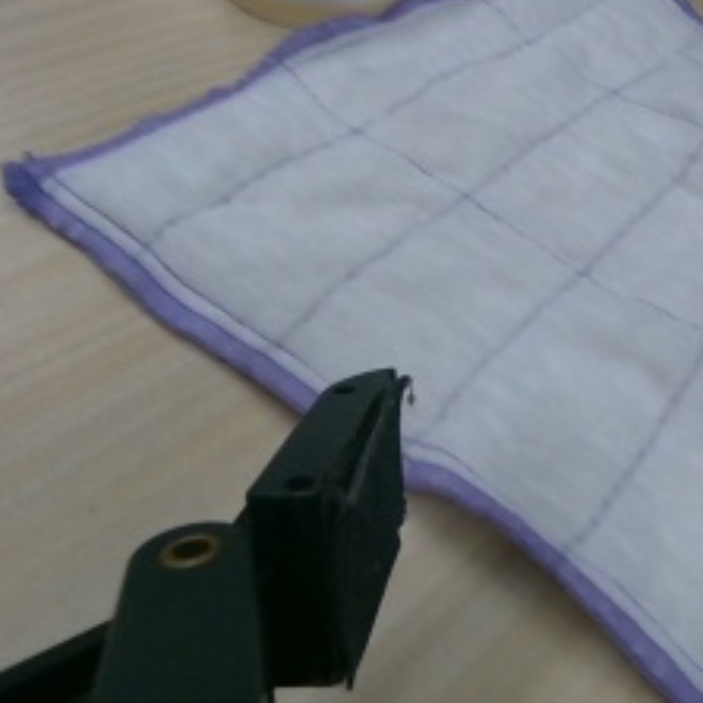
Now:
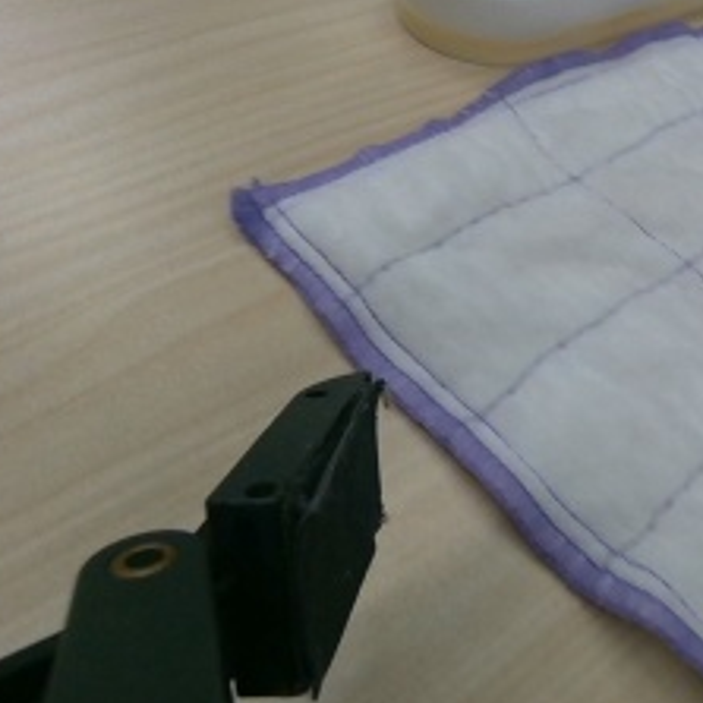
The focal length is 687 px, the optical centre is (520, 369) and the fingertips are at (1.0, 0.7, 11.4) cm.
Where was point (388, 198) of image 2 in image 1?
[170, 161]
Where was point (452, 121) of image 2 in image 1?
[233, 87]
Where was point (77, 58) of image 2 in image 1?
out of view
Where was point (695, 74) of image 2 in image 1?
[465, 30]
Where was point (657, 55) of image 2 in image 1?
[430, 15]
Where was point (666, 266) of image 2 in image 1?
[446, 199]
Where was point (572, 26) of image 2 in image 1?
out of view
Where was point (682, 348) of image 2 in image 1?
[462, 266]
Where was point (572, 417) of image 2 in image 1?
[363, 334]
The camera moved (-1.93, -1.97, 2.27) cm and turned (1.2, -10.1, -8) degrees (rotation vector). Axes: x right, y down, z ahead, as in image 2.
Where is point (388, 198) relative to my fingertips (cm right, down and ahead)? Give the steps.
Same point in image 1: (170, 161)
Lens distortion: small
With the camera's turn undone = (170, 161) rotated by (-1.2, 10.1, 8) degrees = (341, 154)
Shift in x = 341 - 388 = -47 px
Pixels from centre = 341 - 520 = -179 px
Depth = (focal length · move right - pixels from centre · move ahead) / shift = (687 · (-1.93) - (-179) · 2.27) / (-47) = (-1325.91 - (-406.33)) / (-47) = -919.58 / (-47) = 19.6 cm
Right of the camera = (x - centre x) · depth / focal length = (388 - 520) · 19.6 / 687 = -3.8 cm
Down from the camera = (y - centre y) · depth / focal length = (198 - 369) · 19.6 / 687 = -4.9 cm
From the fingertips = (right, down, depth) - fingertips = (-3.8, -4.9, 19.6) - (1.0, 0.7, 11.4) = (-4.8, -5.6, 8.2) cm
Would the fingertips close on that exact spot? no
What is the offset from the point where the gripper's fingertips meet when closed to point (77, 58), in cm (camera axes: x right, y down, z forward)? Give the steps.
Same point in image 1: out of view, so can't triangulate
Estimated depth ≈ 20.8 cm
Right of the camera ≈ -13.6 cm
Down from the camera ≈ -9.5 cm
From the fingertips = (right, down, depth) - fingertips = (-13.6, -9.5, 20.8) - (1.0, 0.7, 11.4) = (-14.6, -10.2, 9.4) cm
Would the fingertips close on that exact spot? no
